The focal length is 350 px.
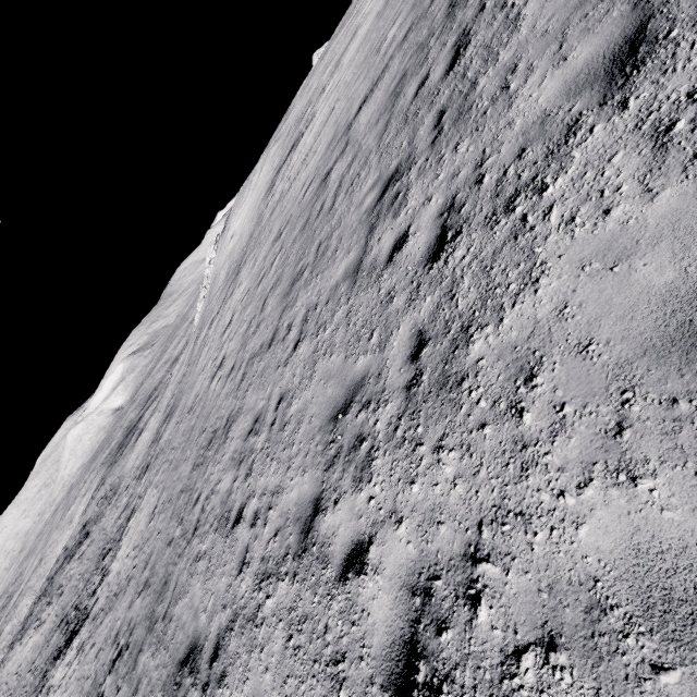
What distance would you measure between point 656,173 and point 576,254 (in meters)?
0.66

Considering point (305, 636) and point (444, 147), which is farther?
point (444, 147)

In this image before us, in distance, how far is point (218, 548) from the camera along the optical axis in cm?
716

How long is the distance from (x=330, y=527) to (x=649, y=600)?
309cm

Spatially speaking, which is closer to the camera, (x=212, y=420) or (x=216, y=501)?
(x=216, y=501)

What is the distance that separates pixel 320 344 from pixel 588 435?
15.6 feet

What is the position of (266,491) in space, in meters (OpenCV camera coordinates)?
(-1.45, 2.52, 6.14)

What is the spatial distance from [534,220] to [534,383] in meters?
1.58

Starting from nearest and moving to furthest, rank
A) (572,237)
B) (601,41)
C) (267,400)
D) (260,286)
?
(572,237) < (601,41) < (267,400) < (260,286)

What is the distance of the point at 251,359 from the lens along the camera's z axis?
10820 mm

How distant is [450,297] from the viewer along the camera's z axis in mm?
3799

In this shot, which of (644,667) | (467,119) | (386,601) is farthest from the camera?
(467,119)

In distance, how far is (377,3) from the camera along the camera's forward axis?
19.9 m

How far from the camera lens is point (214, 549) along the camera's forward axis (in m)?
7.37

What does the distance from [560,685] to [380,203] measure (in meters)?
6.48

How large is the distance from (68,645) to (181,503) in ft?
63.4

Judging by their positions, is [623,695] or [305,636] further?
[305,636]

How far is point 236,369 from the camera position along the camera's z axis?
39.6 feet

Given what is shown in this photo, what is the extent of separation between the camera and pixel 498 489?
8.34ft

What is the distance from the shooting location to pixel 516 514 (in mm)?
2365

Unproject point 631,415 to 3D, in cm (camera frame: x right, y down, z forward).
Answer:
(164, 39, 202)

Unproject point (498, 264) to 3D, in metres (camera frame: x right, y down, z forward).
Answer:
(1.45, -0.82, 3.37)

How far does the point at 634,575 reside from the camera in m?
1.76
